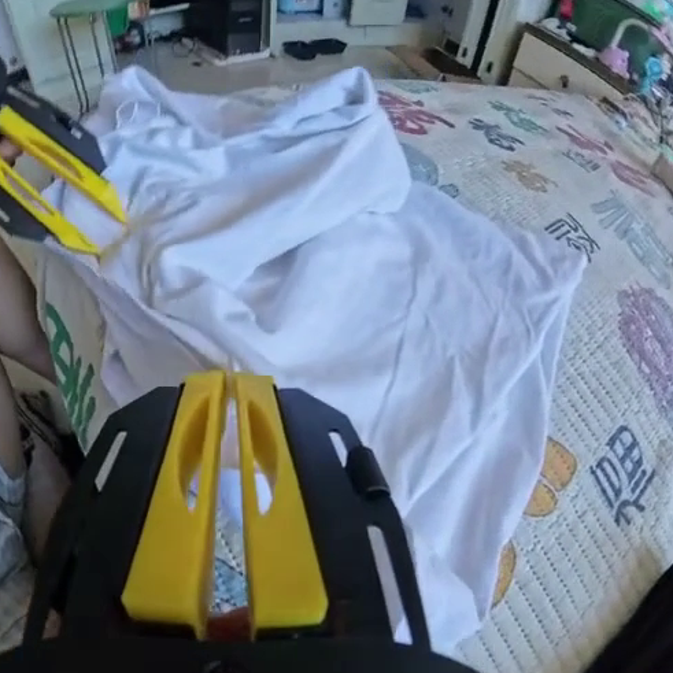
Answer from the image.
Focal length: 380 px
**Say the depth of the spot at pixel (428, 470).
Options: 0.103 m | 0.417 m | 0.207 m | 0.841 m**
0.207 m

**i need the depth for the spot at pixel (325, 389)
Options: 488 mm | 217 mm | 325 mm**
217 mm

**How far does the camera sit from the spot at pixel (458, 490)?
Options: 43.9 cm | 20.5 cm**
20.5 cm

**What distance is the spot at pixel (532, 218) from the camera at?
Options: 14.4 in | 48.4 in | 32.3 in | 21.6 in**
14.4 in

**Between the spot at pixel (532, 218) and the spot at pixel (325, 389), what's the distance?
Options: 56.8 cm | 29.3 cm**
29.3 cm

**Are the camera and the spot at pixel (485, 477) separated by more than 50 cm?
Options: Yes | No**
No

